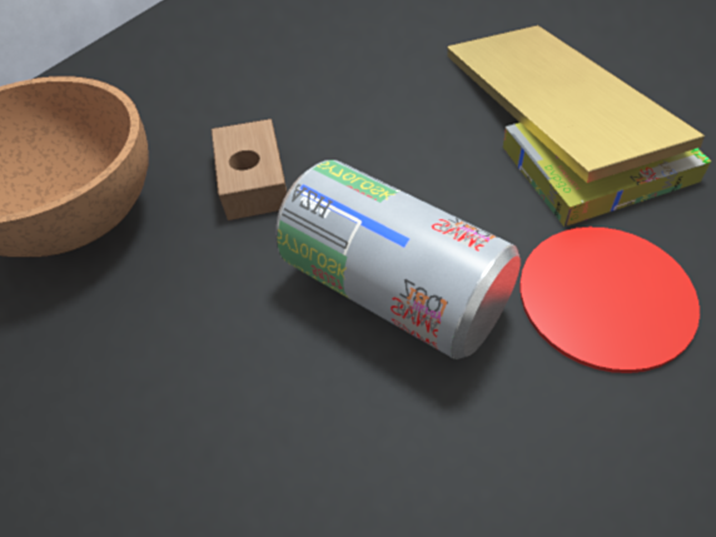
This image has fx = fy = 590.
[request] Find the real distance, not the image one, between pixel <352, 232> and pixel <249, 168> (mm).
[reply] 145
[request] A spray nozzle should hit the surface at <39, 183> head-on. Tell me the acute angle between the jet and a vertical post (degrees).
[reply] 37
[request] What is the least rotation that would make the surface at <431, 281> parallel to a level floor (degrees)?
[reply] 39
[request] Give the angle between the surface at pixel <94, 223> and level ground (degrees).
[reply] 71
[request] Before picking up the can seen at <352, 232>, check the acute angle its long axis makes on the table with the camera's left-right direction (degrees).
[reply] 37
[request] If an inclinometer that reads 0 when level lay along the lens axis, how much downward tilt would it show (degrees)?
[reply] 51
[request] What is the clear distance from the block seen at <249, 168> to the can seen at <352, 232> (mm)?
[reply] 37
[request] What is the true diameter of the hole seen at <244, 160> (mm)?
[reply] 20
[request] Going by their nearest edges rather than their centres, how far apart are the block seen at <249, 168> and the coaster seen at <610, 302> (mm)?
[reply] 158
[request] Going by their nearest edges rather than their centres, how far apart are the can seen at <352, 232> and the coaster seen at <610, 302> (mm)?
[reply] 15
